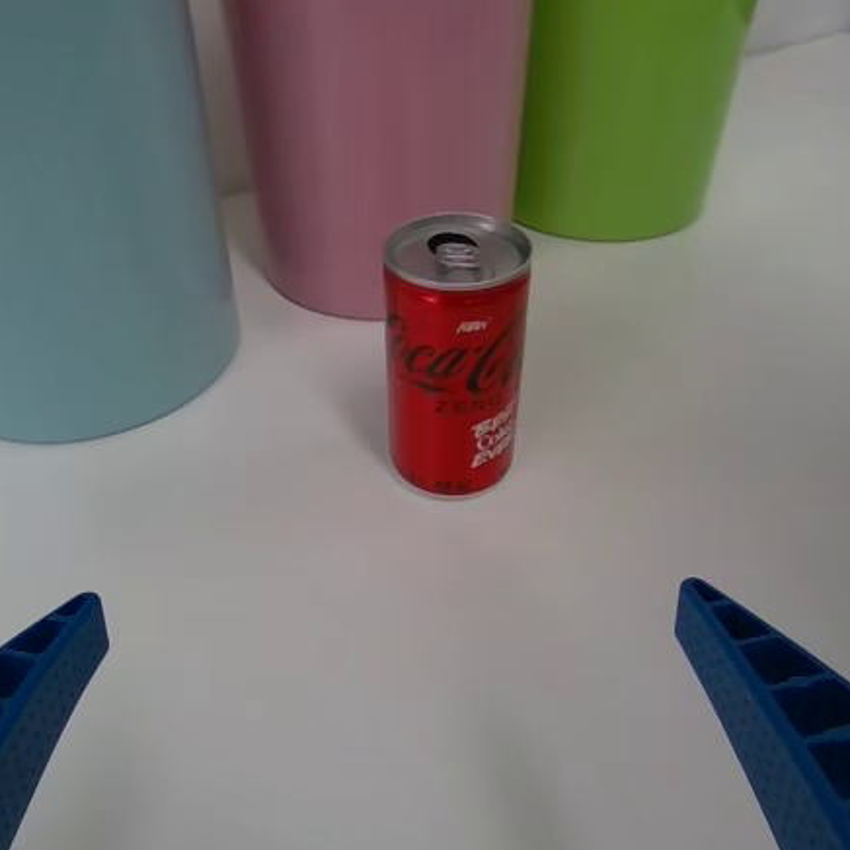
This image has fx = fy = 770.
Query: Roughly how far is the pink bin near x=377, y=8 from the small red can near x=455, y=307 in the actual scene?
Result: 0.146 meters.
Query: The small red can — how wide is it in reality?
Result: 0.048 meters.
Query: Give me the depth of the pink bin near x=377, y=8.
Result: 0.313 meters.
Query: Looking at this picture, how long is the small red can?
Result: 0.110 meters.
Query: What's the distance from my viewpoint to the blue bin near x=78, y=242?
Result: 0.288 meters.
